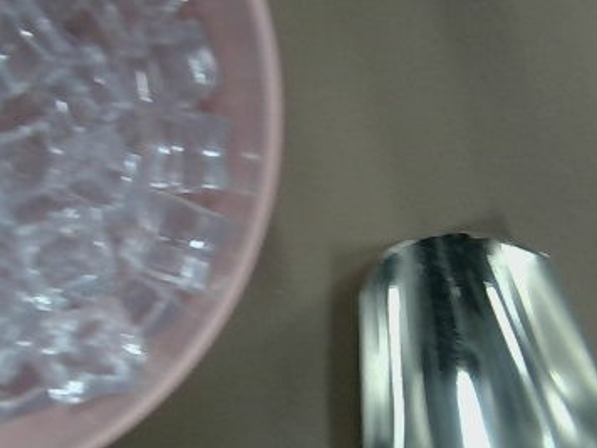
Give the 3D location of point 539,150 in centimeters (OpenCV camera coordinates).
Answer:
(9.5, -2.9, 31.9)

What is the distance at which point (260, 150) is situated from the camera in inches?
9.97

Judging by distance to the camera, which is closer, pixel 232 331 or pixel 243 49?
pixel 243 49

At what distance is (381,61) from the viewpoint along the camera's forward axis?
31.0cm

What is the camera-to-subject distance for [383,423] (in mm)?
301

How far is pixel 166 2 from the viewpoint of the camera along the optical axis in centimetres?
27.3

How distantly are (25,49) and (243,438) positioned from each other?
0.173m

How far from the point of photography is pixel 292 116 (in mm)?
307

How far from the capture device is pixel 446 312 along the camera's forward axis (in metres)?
0.297

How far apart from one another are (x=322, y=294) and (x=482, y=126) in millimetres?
91

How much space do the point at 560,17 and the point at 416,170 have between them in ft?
0.265

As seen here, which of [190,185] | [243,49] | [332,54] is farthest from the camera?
[332,54]

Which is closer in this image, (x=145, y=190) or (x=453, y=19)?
(x=145, y=190)

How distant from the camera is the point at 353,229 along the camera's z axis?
0.311 metres

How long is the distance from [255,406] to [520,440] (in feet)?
0.338

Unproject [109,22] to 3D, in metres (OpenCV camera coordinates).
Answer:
(-0.068, -0.072, 0.282)

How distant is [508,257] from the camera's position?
0.307 meters

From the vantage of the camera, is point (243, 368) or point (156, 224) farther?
point (243, 368)

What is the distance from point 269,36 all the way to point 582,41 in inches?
5.53

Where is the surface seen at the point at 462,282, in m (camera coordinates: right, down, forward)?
(0.062, 0.023, 0.300)

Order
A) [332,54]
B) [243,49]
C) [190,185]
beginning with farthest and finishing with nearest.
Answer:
[332,54] → [190,185] → [243,49]

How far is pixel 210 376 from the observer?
1.011ft
